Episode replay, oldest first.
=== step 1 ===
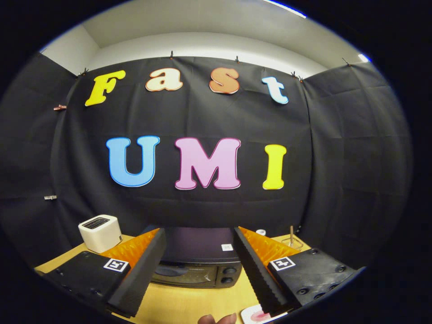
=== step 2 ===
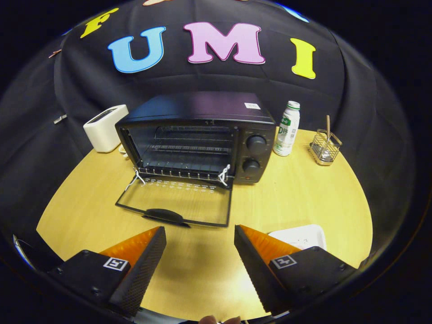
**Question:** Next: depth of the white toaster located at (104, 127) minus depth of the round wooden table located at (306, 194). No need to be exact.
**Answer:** ~10 centimetres

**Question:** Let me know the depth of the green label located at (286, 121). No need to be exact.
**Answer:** ~39 centimetres

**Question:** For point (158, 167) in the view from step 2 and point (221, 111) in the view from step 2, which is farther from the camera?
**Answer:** point (158, 167) in the view from step 2

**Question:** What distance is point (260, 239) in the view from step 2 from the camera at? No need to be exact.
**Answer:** ~11 centimetres

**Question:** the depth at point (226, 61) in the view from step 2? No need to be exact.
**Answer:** ~51 centimetres

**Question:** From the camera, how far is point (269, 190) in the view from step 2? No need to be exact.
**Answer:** ~35 centimetres

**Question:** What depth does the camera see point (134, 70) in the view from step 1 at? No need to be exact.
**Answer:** ~70 centimetres

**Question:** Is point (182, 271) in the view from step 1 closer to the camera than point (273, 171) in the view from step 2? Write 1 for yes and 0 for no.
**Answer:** 1

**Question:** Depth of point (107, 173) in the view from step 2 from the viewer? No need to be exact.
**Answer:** ~42 centimetres

